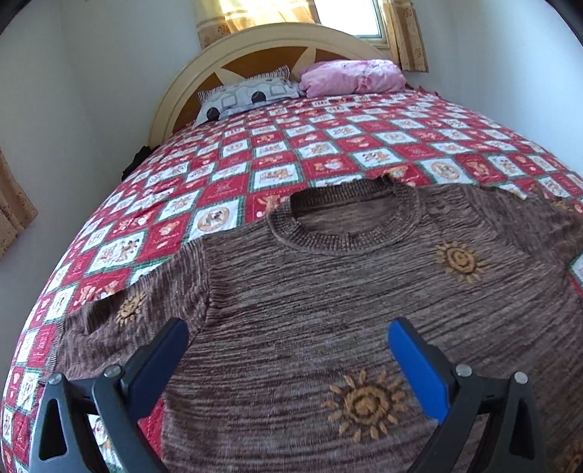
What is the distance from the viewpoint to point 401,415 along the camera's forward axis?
112 mm

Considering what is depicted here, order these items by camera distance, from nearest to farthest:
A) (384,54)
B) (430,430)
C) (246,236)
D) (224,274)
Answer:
(430,430) → (224,274) → (246,236) → (384,54)

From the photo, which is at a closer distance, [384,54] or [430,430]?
[430,430]

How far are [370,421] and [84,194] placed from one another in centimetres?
189.7

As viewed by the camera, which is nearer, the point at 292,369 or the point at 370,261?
the point at 292,369

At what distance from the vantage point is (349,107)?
76.6cm

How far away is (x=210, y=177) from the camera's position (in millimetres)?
478

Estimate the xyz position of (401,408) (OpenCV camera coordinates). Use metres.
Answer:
(0.074, 0.111, 0.115)

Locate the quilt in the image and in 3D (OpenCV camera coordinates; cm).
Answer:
[278, 172], at (-2.2, -11.3, 41.3)

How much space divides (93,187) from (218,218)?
1.711 meters

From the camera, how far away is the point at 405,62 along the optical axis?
1210 mm

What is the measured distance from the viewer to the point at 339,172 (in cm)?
37.1

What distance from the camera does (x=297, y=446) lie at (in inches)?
4.34

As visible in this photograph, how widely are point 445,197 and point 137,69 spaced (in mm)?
1940

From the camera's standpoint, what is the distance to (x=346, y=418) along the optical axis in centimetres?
12.0

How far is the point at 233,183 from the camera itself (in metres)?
0.415

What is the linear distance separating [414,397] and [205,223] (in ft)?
1.060

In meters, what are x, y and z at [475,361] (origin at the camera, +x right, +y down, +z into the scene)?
(0.136, 0.089, 0.119)
